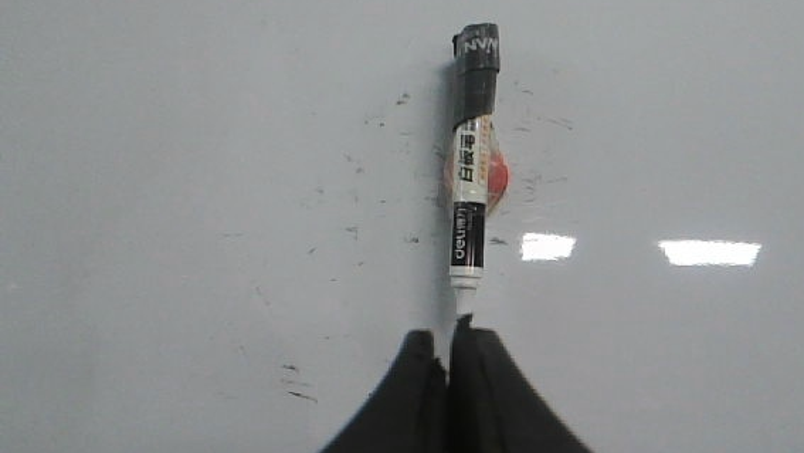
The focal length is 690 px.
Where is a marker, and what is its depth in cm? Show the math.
Pixel: (477, 57)
Edges: (471, 313), (477, 25)
Apparent size = sqrt((477 - 471)**2 + (313 - 25)**2) = 288 px
Physical size ~ 12.8 cm
Depth = focal length * physical size / apparent size = 690 * 12.8 / 288 = 30.7 cm
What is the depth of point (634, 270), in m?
0.321
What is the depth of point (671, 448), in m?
0.314
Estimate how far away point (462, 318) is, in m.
0.311
